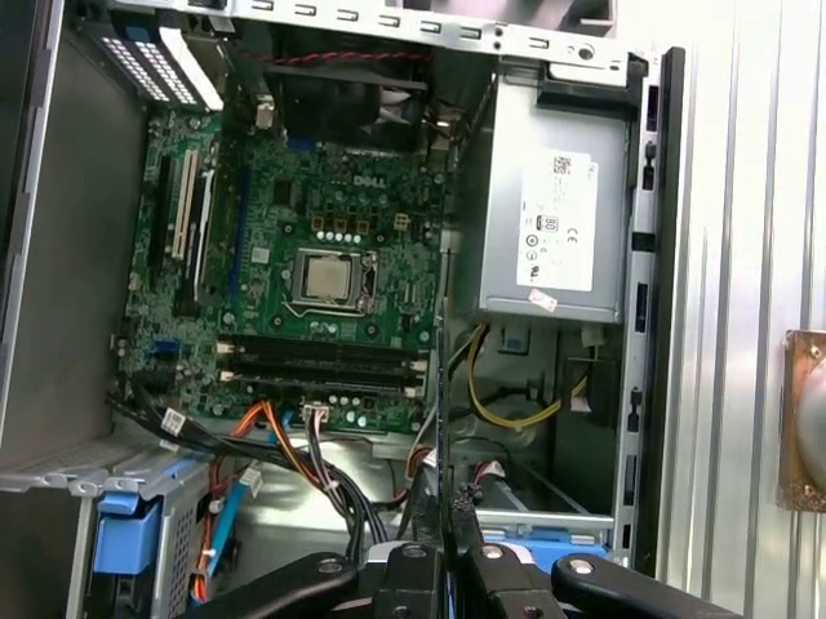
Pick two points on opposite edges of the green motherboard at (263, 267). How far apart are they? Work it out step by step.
Actual size ≈ 24.3 cm
Edge pixels: (134, 251), (436, 290)
Size in pixels = √((436 − 134)² + (290 − 251)²) = 305 px
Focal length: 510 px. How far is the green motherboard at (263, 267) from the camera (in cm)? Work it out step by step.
Depth = focal length × actual size ÷ size in pixels = 510 × 24.3 ÷ 305 = 40.6 cm
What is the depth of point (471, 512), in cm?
14.4
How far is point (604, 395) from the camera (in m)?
0.280
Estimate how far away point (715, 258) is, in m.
0.377
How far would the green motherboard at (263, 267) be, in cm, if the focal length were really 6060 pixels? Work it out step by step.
Depth = focal length × actual size ÷ size in pixels = 6060 × 24.3 ÷ 305 = 482.8 cm
